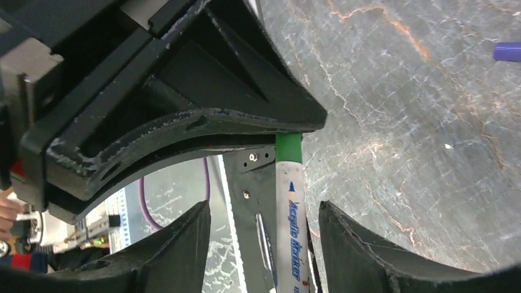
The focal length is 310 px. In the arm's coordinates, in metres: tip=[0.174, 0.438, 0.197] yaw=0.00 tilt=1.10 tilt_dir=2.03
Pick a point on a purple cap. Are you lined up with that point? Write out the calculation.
Purple cap: pixel (512, 51)
Where the gripper would land if lowered straight down: (396, 196)
Error right in the image ≈ 0.091 m
Error up in the image ≈ 0.108 m
Image right, in the arm's axes = (cos(yaw), sin(yaw)) = (cos(0.00), sin(0.00)) = (1.000, 0.000)
Image up, in the arm's axes = (-sin(yaw), cos(yaw)) = (0.000, 1.000)
Move = error right × image right + error up × image up = 0.091 × (1.000, 0.000) + 0.108 × (0.000, 1.000) = (0.091, 0.108) m
Target = tip + move = (0.174, 0.438) + (0.091, 0.108) = (0.265, 0.546) m
Distance to move = √(0.091² + 0.108²) = 0.141 m
Lined up (within 0.02 m)? 0.141 ≥ 0.02, so no
